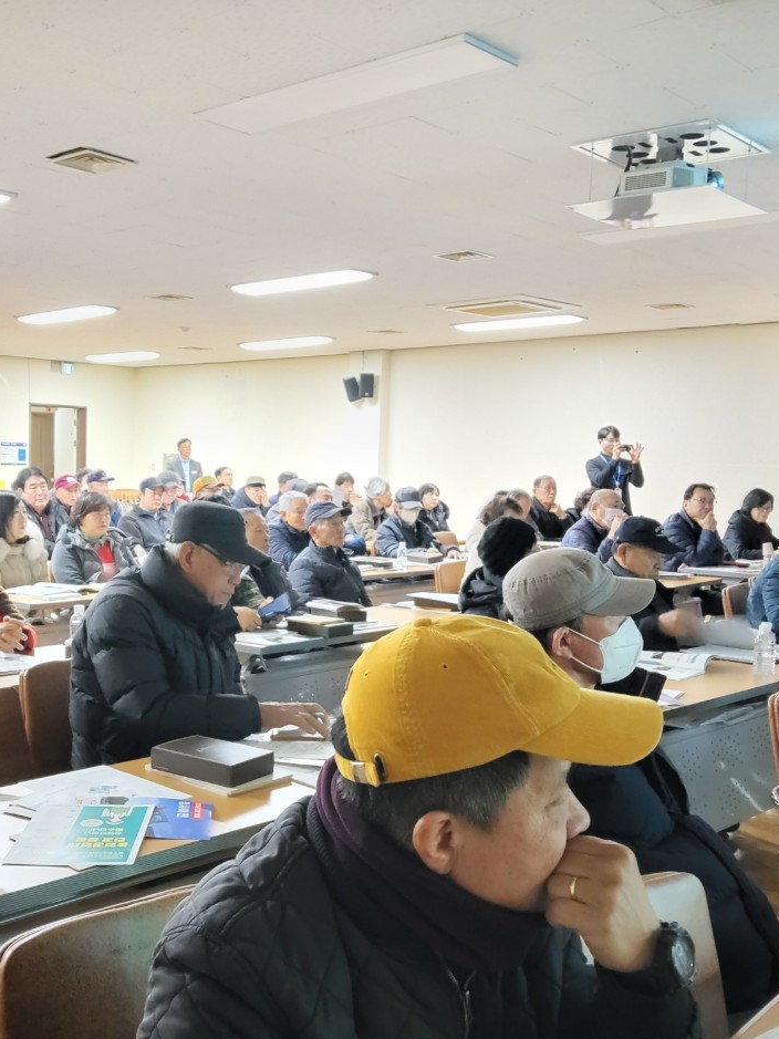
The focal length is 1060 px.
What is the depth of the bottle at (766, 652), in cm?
342.2
